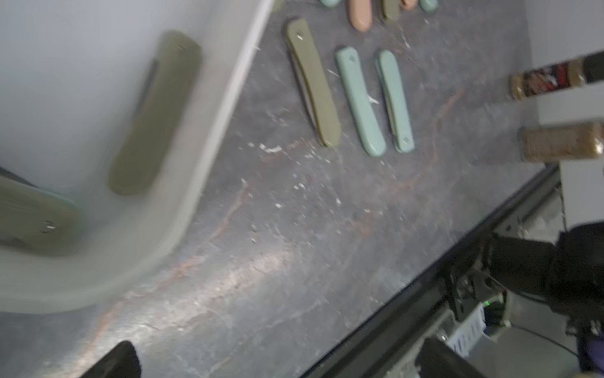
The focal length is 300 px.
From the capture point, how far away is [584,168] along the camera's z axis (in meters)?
0.57

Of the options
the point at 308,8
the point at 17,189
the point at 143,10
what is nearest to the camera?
the point at 17,189

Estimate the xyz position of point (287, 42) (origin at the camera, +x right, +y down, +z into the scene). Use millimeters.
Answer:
(-13, -110, 237)

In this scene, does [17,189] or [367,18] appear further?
[367,18]

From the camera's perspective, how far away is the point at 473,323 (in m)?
0.41

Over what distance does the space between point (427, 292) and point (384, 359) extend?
0.09 meters

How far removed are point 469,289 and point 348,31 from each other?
1.022 feet

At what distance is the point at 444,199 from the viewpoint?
375 millimetres

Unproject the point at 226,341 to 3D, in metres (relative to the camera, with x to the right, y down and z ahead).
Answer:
(-0.054, 0.101, 0.210)

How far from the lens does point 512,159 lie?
0.48 metres

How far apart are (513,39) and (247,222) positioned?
1.696 feet

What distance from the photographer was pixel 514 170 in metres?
0.49

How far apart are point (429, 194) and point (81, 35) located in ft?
1.14

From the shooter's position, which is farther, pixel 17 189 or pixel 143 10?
pixel 143 10

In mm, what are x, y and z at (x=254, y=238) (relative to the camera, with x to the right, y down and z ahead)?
(-37, 35, 223)

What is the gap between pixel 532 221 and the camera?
50.8 cm

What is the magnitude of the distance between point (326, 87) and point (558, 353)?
0.66m

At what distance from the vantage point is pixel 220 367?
0.21 metres

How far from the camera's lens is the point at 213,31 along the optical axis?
20.1 cm

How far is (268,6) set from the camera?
15.4 centimetres

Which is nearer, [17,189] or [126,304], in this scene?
[17,189]

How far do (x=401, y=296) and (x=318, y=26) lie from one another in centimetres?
26.2

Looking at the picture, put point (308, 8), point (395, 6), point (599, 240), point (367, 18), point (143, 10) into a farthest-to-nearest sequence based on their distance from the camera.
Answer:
point (599, 240)
point (395, 6)
point (367, 18)
point (308, 8)
point (143, 10)
